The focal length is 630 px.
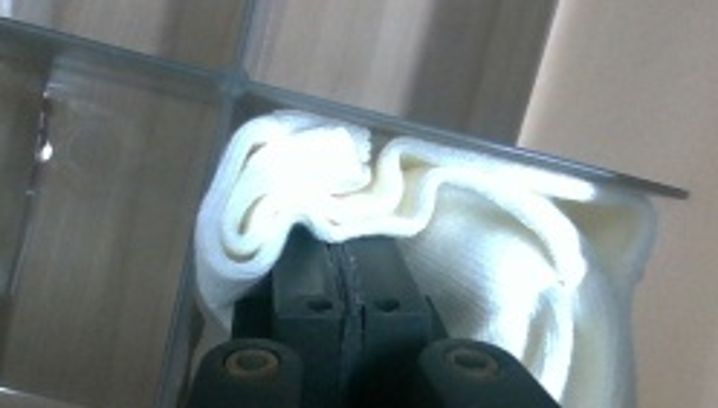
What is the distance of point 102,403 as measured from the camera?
12.6 centimetres

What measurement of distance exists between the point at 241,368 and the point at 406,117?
7.3 cm

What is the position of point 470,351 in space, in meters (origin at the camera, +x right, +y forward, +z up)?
(0.013, 0.077, -0.018)

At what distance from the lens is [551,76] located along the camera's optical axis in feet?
0.429

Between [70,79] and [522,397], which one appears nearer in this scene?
[522,397]

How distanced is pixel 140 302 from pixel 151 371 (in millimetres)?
15

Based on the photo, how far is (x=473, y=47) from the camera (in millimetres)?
130

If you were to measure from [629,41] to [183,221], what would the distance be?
85mm

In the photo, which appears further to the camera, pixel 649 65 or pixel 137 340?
pixel 137 340

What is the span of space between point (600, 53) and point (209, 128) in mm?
72

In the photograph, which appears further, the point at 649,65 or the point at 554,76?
the point at 554,76

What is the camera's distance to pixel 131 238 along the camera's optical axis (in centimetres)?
12.4

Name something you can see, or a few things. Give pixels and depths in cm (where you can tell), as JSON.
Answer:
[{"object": "folded white cloth", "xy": [464, 235]}, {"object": "divider wall", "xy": [88, 39], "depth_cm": 11.8}]

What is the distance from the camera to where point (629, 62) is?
0.109 metres

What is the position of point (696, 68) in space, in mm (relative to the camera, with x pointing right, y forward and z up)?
(44, 92, 18)

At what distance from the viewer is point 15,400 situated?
4.82 inches

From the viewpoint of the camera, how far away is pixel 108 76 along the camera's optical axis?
0.120 metres

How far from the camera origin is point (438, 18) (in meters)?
0.128
